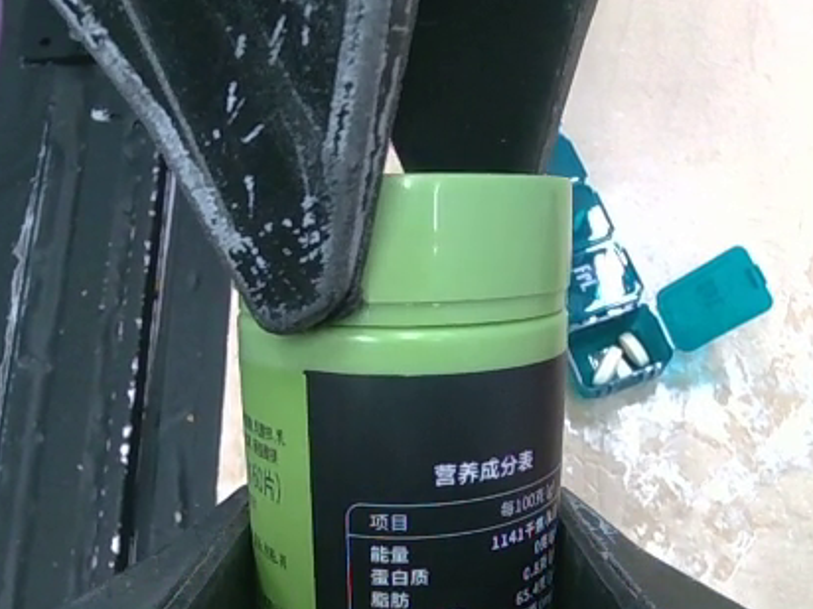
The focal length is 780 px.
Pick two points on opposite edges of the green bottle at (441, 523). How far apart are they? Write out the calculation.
Physical size ~ 4.5 cm
Opposite edges: (251, 523), (555, 523)
Apparent size = 555 - 251 = 304 px
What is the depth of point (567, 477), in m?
0.316
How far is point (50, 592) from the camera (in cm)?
32.3
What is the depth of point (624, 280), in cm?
31.4
